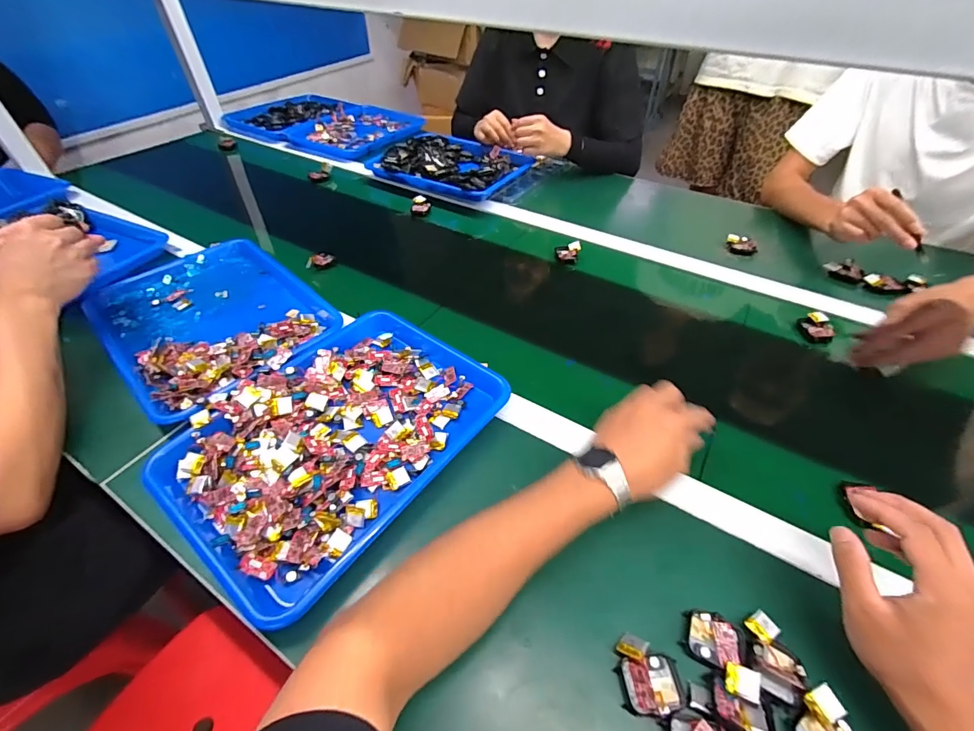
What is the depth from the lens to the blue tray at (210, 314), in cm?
62.1
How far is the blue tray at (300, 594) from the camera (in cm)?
48.2
